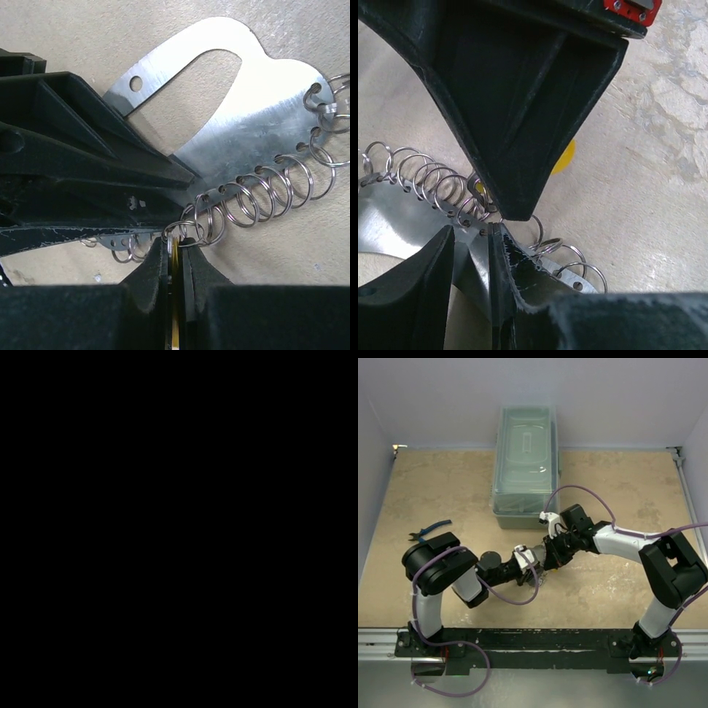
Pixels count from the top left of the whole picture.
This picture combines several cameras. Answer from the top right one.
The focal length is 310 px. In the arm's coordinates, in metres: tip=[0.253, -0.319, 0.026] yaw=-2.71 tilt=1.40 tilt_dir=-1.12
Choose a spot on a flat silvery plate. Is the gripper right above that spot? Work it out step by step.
Flat silvery plate: at (374, 219)
Spot straight below the gripper: (477, 239)
Error right in the image ≈ -0.057 m
Error up in the image ≈ 0.013 m
Image right, in the arm's axes = (cos(yaw), sin(yaw)) = (cos(-2.71), sin(-2.71)) = (-0.908, -0.418)
Image up, in the arm's axes = (-sin(yaw), cos(yaw)) = (0.418, -0.908)
Move = error right * image right + error up * image up = -0.057 * (-0.908, -0.418) + 0.013 * (0.418, -0.908) = (0.057, 0.012) m
Target = tip + move = (0.253, -0.319) + (0.057, 0.012) = (0.310, -0.307) m
Distance to move = sqrt(0.057^2 + 0.012^2) = 0.058 m
Lined up (within 0.02 m)? 0.058 >= 0.02, so no
